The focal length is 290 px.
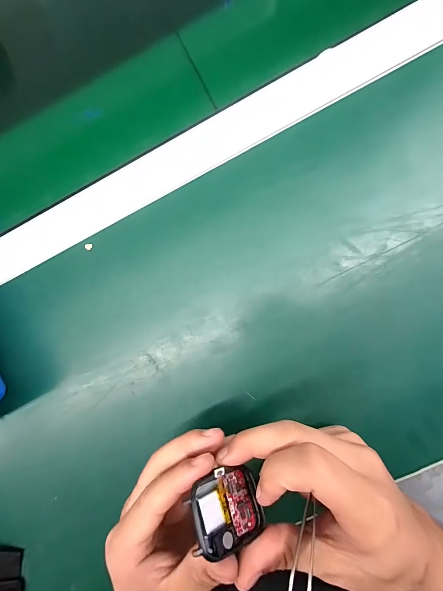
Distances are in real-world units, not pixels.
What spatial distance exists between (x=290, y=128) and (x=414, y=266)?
159 millimetres

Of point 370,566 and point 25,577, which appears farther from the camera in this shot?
point 25,577

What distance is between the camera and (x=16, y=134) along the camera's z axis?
0.295 metres

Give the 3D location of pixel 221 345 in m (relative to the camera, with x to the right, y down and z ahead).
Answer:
(0.000, 0.044, 0.253)

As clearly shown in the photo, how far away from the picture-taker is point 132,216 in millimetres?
268

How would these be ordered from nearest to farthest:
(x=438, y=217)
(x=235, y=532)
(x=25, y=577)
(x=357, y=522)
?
(x=357, y=522) < (x=235, y=532) < (x=438, y=217) < (x=25, y=577)

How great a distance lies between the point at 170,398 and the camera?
25.4cm

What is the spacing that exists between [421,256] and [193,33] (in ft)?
0.950

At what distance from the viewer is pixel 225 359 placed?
0.253 metres

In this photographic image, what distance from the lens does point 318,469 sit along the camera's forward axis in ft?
0.472

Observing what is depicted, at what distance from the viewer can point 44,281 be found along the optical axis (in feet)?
0.892

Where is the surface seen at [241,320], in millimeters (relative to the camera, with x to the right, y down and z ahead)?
(17, 22, 252)

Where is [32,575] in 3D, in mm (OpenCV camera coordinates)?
(-170, 253, 261)

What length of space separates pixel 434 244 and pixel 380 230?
0.146ft

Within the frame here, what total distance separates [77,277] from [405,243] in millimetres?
290

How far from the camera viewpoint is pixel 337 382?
235 millimetres

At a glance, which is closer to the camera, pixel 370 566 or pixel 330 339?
pixel 370 566

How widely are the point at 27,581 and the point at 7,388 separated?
0.563ft

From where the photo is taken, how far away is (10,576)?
0.849 ft

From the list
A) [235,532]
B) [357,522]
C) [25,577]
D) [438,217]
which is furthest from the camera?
[25,577]

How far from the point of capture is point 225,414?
251 mm

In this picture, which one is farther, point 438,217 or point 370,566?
point 438,217
